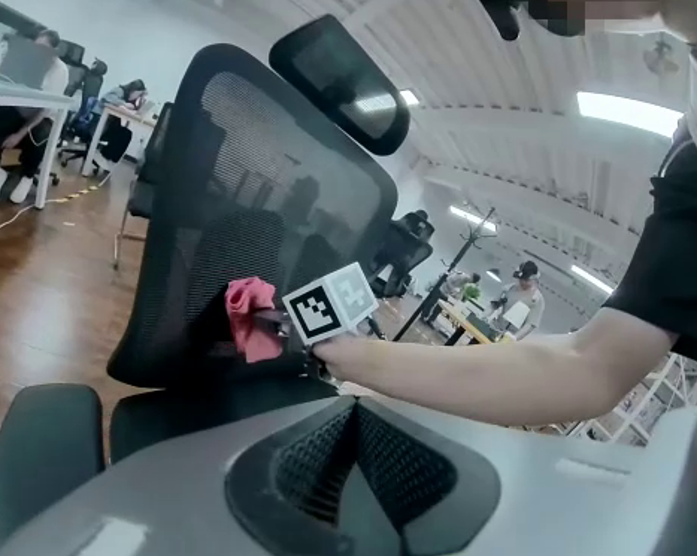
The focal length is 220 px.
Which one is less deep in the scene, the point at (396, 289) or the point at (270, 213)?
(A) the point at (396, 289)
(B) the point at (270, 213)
B
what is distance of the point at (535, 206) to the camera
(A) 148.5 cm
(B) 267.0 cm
B
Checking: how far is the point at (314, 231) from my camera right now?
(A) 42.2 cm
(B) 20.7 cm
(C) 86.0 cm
A
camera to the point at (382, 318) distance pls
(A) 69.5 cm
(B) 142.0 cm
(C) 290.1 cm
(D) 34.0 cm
C
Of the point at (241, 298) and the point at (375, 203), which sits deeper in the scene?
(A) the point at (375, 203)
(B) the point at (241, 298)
A
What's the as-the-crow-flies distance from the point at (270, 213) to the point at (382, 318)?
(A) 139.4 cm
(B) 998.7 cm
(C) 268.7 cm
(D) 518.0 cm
C
